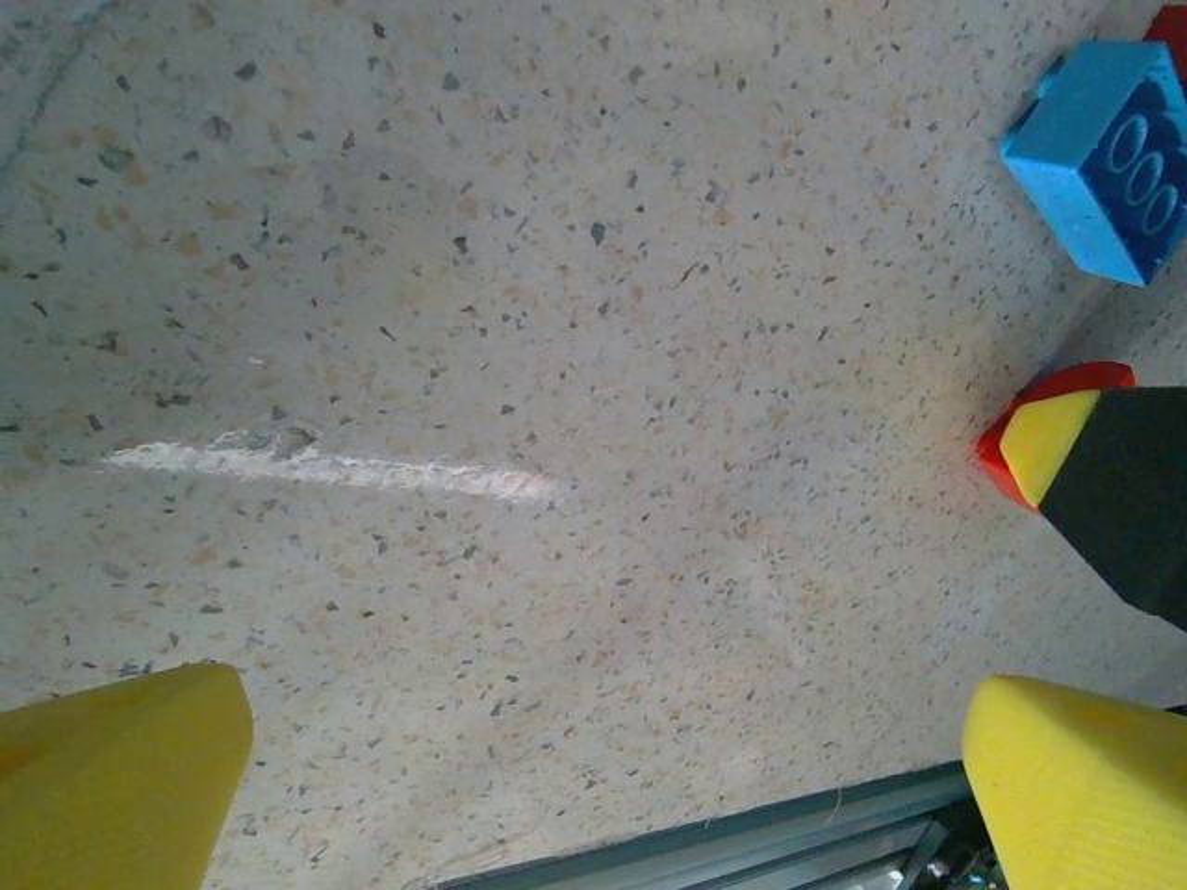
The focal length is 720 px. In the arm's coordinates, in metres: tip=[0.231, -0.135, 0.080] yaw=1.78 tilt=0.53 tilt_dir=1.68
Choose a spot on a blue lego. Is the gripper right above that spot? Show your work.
Blue lego: pixel (1095, 152)
Where the gripper would land: (430, 461)
Error right in the image ~ 0.161 m
Error up in the image ~ 0.051 m
Image right, in the arm's axes = (cos(yaw), sin(yaw)) = (cos(1.78), sin(1.78)) = (-0.208, 0.978)
Image up, in the arm's axes = (-sin(yaw), cos(yaw)) = (-0.978, -0.208)
Move = error right * image right + error up * image up = 0.161 * (-0.208, 0.978) + 0.051 * (-0.978, -0.208) = (-0.083, 0.147) m
Goal = tip + move = (0.231, -0.135) + (-0.083, 0.147) = (0.148, 0.012) m
Length of the move = sqrt((-0.083)**2 + 0.147**2) = 0.169 m
Lined up (within 0.02 m)? 0.169 >= 0.02, so no
